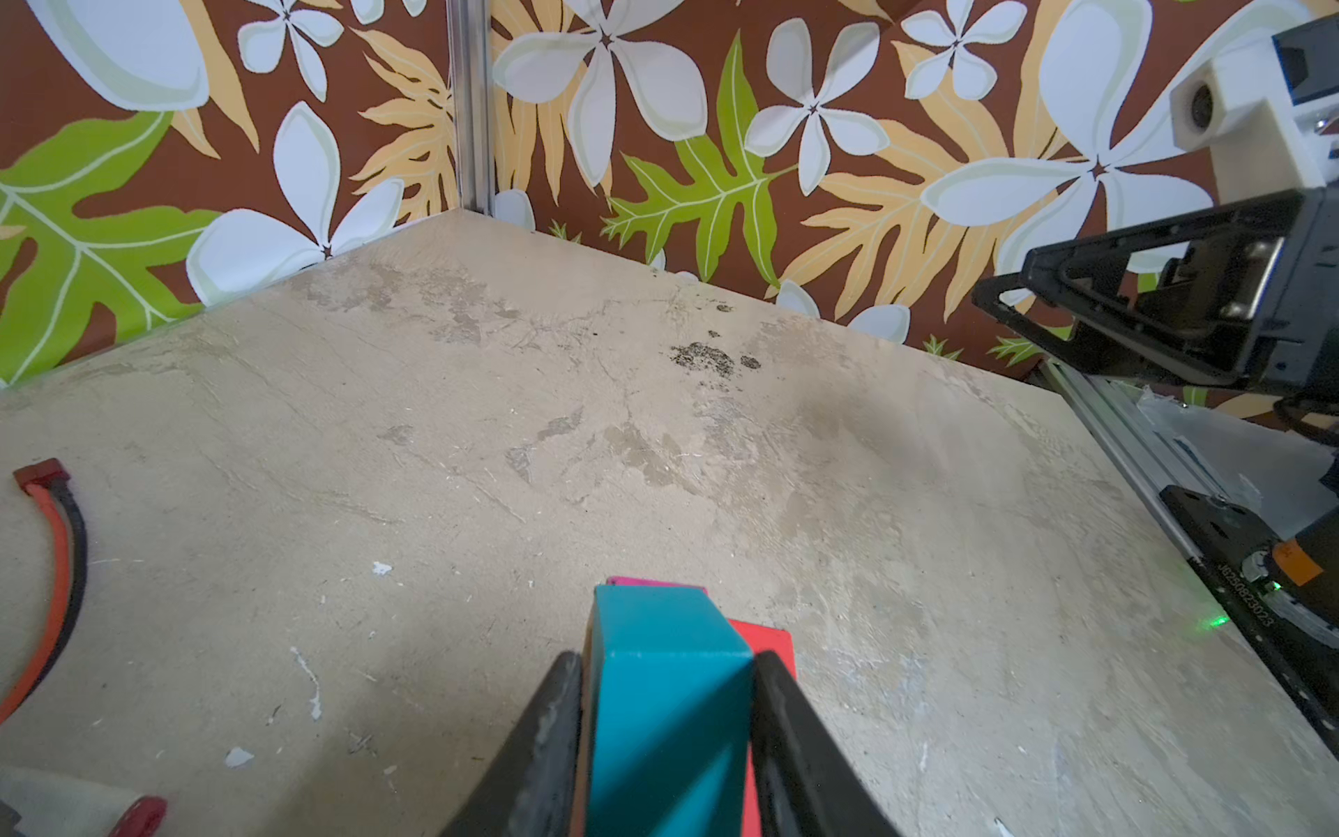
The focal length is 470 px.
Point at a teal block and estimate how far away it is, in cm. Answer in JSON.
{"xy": [671, 660], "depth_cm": 8.5}
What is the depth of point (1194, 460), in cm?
43.5
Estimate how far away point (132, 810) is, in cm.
13.7
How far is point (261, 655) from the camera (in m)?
0.178
